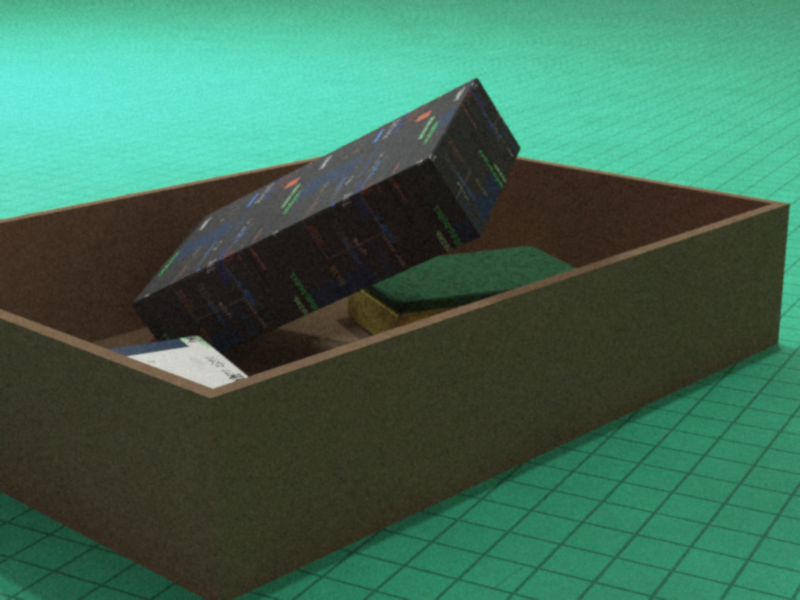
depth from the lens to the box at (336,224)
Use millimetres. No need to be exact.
about 632 millimeters

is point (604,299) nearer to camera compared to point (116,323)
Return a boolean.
true

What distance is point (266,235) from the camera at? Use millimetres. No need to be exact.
about 649 millimeters

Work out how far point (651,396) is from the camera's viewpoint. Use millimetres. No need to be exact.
about 666 millimeters

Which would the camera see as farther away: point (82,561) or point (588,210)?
point (588,210)

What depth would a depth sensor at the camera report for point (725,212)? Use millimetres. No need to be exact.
about 748 millimeters

